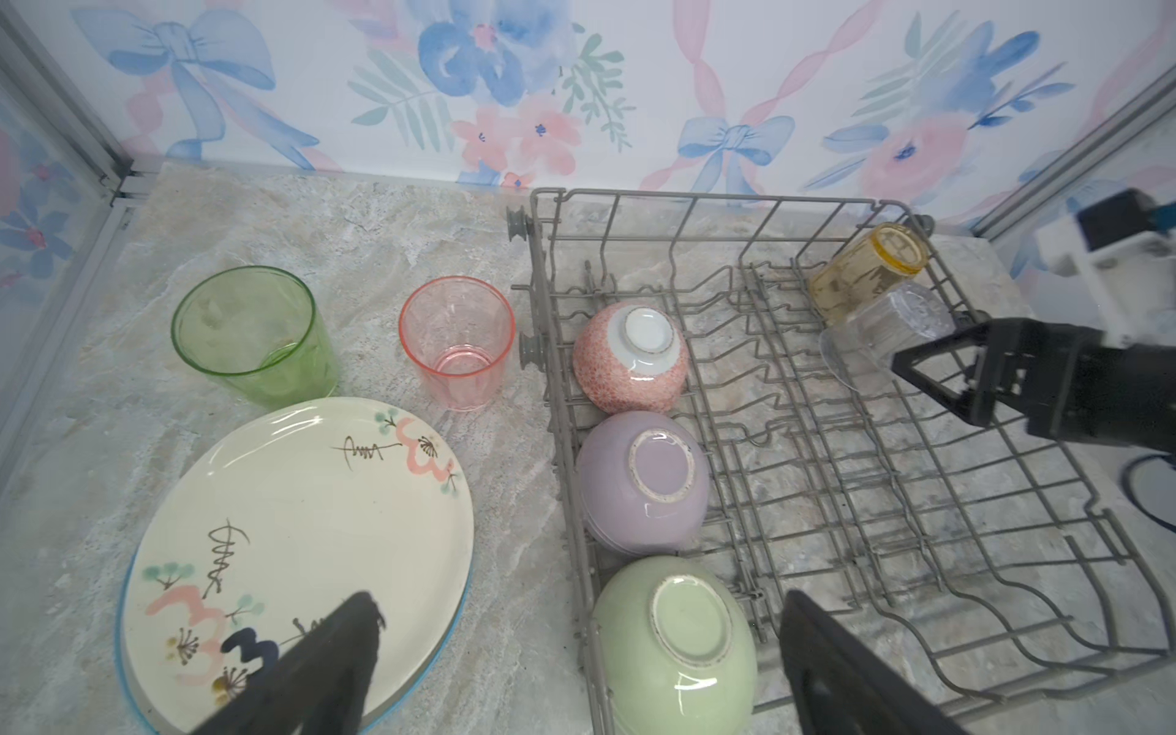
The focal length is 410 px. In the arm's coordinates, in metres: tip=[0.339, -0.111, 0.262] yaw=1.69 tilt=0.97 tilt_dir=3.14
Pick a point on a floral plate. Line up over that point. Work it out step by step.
Floral plate: at (324, 506)
Where the gripper would land: (515, 617)
Offset right in the image: about -0.141 m
Offset up in the image: about 0.065 m
Image right, in the arm's axes = (cos(yaw), sin(yaw)) = (cos(1.69), sin(1.69)) = (-0.119, 0.993)
Image up, in the arm's axes = (-sin(yaw), cos(yaw)) = (-0.993, -0.119)
Move = offset right * image right + offset up * image up = -0.141 * (-0.119, 0.993) + 0.065 * (-0.993, -0.119) = (-0.048, -0.148) m
Goal = tip + move = (0.339, -0.111) + (-0.048, -0.148) = (0.291, -0.259) m
Distance to move = sqrt((-0.048)^2 + (-0.148)^2) = 0.156 m
Already lined up (within 0.02 m)? 0.156 >= 0.02, so no
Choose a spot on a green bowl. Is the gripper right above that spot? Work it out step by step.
Green bowl: at (675, 636)
Where the gripper would land: (515, 617)
Offset right in the image: about 0.091 m
Offset up in the image: about -0.011 m
Image right, in the arm's axes = (cos(yaw), sin(yaw)) = (cos(1.69), sin(1.69)) = (-0.119, 0.993)
Image up, in the arm's axes = (-sin(yaw), cos(yaw)) = (-0.993, -0.119)
Move = offset right * image right + offset up * image up = 0.091 * (-0.119, 0.993) + (-0.011) * (-0.993, -0.119) = (0.000, 0.092) m
Goal = tip + move = (0.339, -0.111) + (0.000, 0.092) = (0.339, -0.019) m
Distance to move = sqrt(0.000^2 + 0.092^2) = 0.092 m
Lined up (within 0.02 m)? 0.092 >= 0.02, so no
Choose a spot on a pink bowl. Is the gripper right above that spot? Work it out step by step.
Pink bowl: at (631, 348)
Where the gripper would land: (515, 617)
Offset right in the image: about 0.083 m
Offset up in the image: about 0.189 m
Image right, in the arm's axes = (cos(yaw), sin(yaw)) = (cos(1.69), sin(1.69)) = (-0.119, 0.993)
Image up, in the arm's axes = (-sin(yaw), cos(yaw)) = (-0.993, -0.119)
Move = offset right * image right + offset up * image up = 0.083 * (-0.119, 0.993) + 0.189 * (-0.993, -0.119) = (-0.198, 0.060) m
Goal = tip + move = (0.339, -0.111) + (-0.198, 0.060) = (0.141, -0.051) m
Distance to move = sqrt((-0.198)^2 + 0.060^2) = 0.207 m
Lined up (within 0.02 m)? 0.207 >= 0.02, so no
